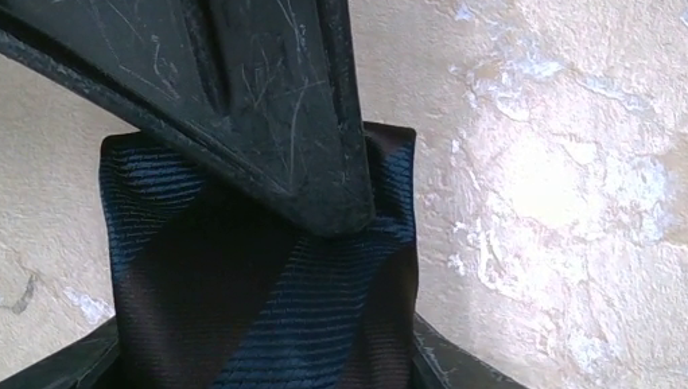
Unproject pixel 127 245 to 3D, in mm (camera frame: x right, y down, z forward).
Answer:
(-40, 9, 105)

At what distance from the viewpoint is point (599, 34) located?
17.1 centimetres

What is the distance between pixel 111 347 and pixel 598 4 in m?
0.16

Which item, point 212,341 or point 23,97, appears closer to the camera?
point 212,341

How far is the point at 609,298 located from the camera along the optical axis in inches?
6.20

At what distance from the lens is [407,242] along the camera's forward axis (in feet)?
0.39

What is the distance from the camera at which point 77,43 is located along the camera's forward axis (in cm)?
9.0

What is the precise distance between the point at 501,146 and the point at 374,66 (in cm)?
4.2

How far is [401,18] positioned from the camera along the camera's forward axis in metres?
0.17

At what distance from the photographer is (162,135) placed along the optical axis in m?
0.10

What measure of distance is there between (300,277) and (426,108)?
7.7cm

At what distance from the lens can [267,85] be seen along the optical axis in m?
0.10

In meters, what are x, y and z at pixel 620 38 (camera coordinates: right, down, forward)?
(0.078, -0.044, 0.171)

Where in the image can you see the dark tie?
(265, 341)

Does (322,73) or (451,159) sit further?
(451,159)

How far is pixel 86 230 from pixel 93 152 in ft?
0.07

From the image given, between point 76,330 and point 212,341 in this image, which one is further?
point 76,330

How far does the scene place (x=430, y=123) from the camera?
16.5 cm
